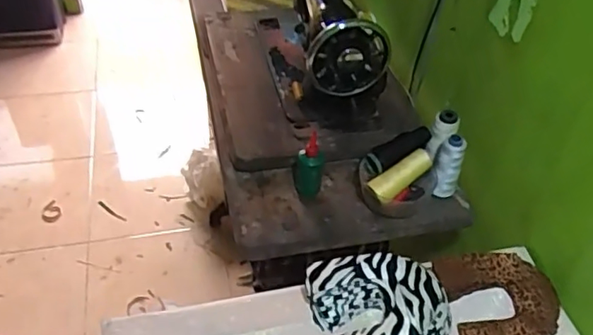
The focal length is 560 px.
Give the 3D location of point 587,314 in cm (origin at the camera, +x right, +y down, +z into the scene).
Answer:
(38.3, 19.2, 73.0)

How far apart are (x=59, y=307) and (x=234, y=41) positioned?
0.91 m

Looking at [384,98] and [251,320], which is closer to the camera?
[251,320]

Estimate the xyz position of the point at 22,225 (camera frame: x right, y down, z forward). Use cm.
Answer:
(-84.1, 17.8, 174.8)

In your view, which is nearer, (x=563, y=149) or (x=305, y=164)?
(x=563, y=149)

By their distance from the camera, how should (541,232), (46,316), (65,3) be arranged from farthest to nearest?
(65,3) → (46,316) → (541,232)

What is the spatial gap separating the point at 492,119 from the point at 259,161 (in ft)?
1.30

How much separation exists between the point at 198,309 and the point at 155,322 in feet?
0.19

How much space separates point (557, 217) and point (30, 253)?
147.5 centimetres

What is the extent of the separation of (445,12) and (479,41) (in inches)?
3.80

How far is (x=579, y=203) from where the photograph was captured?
0.73 meters

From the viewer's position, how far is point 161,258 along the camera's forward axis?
5.709 ft

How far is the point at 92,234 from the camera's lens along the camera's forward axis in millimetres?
1753

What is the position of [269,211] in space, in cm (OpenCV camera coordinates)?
(-4.2, 7.0, 89.8)

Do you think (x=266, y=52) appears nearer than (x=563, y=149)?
No

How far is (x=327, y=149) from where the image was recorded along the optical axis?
0.98 m

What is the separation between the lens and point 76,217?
1.80 meters

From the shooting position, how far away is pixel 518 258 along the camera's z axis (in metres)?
0.79

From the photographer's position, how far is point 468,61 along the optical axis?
1.00 m

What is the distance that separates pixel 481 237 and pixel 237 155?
0.43 meters

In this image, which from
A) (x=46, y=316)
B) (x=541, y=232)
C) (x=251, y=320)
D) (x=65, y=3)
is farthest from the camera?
(x=65, y=3)

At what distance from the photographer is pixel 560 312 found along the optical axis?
749 millimetres

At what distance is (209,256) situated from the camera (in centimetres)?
175.3
